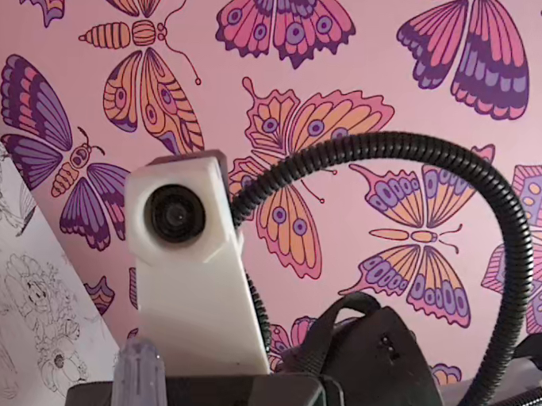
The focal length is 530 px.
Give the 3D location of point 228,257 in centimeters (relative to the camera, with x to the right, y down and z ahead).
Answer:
(-1.6, 1.8, 18.8)

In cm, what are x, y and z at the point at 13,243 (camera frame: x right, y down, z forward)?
(-30.9, 4.2, 59.4)

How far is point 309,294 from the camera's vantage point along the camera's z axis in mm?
794

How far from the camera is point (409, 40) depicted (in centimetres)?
75.5

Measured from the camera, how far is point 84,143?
0.763m

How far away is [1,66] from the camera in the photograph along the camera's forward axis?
0.747 metres

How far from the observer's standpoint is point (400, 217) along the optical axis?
78.2cm

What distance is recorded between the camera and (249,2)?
0.746m

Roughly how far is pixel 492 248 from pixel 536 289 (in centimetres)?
7.6

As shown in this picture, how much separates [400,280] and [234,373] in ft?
2.042

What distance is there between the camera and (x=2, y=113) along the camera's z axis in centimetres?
75.5

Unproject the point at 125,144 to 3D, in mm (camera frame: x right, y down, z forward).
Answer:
(-213, -79, 764)

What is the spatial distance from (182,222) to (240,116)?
1.914 feet

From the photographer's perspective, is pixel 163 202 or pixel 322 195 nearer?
pixel 163 202

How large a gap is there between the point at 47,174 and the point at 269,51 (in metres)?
0.353

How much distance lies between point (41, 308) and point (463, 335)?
22.38 inches

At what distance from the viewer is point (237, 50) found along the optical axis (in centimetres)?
75.2

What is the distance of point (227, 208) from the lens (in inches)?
7.36

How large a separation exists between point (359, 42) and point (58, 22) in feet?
1.321
